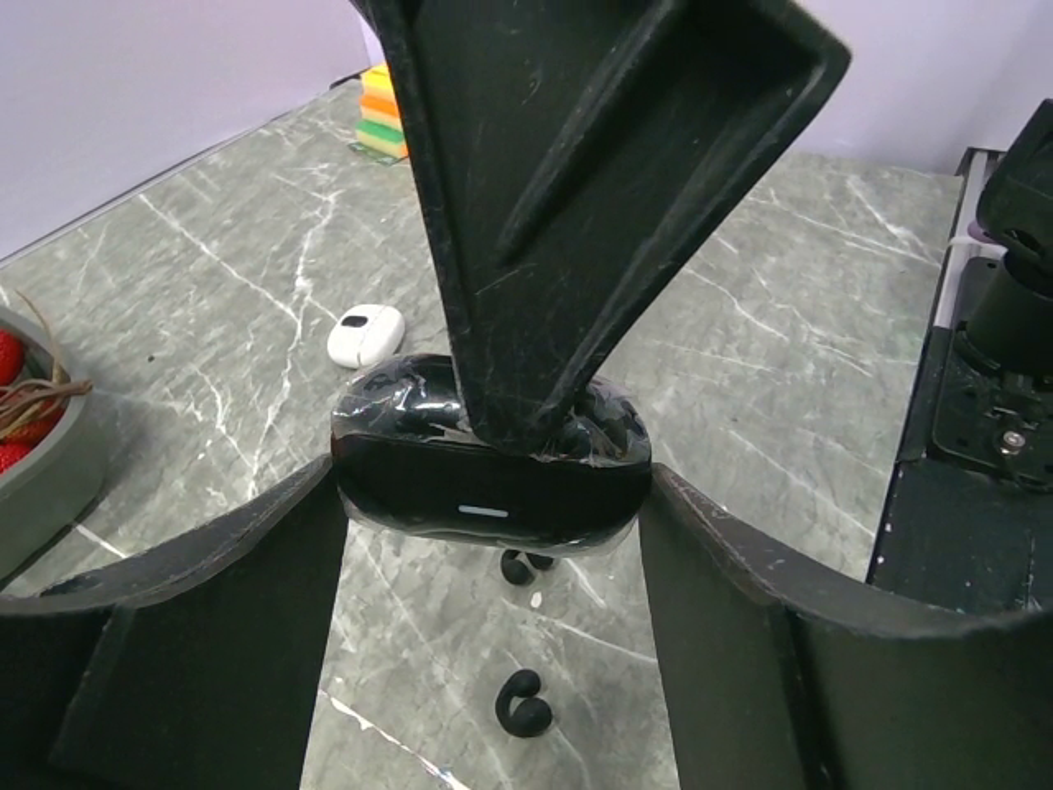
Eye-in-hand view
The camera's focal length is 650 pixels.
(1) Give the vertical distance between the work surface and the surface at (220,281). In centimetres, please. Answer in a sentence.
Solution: Its height is 0.0 centimeters.
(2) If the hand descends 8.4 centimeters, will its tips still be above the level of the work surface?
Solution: Yes
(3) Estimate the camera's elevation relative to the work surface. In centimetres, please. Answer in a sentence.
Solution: It's 28.8 centimeters up.
